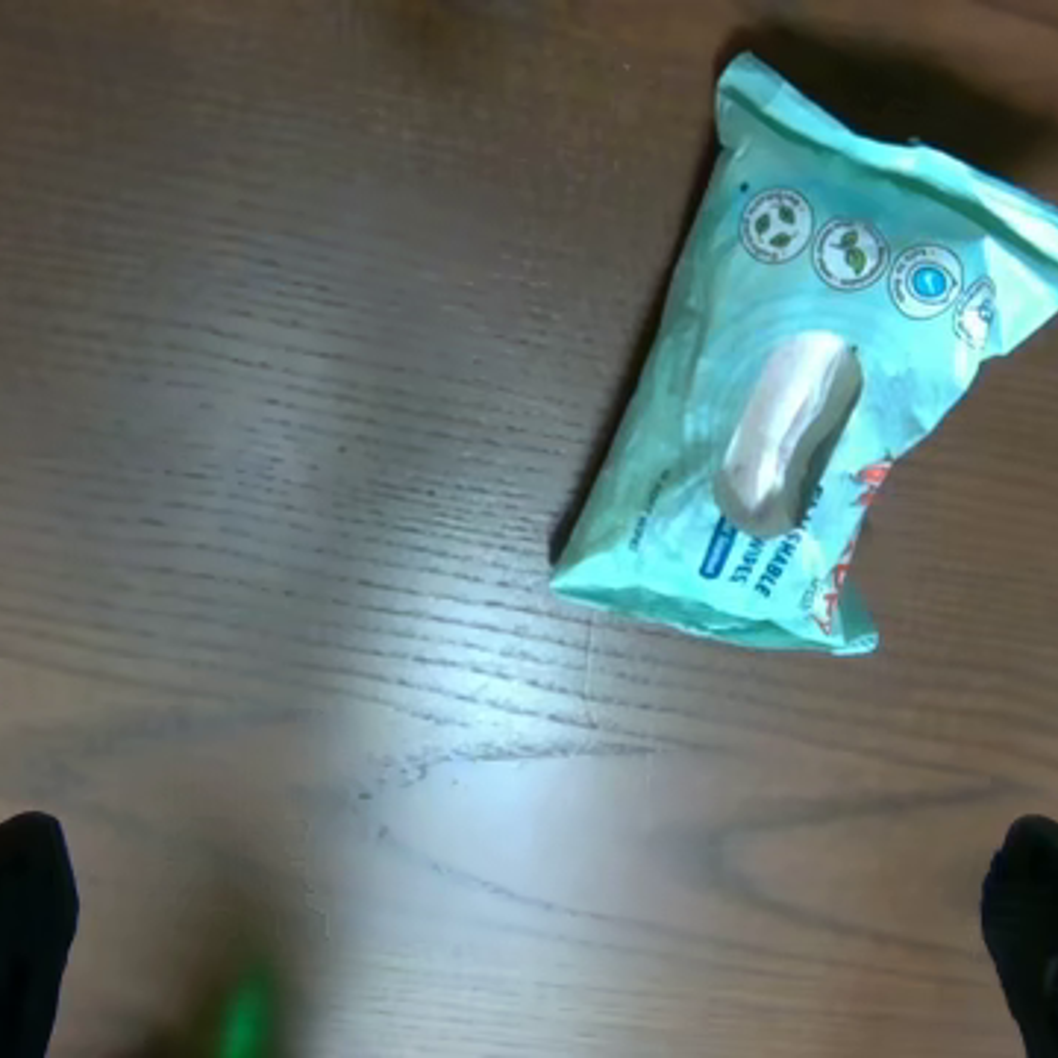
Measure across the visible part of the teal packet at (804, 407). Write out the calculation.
Physical span ≈ 11.3 cm
Edge pixels: (694, 629), (932, 150)
Apparent span = √((932 - 694)² + (629 - 150)²) = 535 px
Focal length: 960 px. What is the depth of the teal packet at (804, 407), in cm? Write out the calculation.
Distance = focal length · physical span / apparent span = 960 · 11.3 / 535 = 20.3 cm
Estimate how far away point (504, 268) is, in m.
0.21
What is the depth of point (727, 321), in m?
0.19
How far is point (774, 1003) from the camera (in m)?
0.34
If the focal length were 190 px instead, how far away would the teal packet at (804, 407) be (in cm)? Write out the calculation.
Distance = focal length · physical span / apparent span = 190 · 11.3 / 535 = 4.0 cm
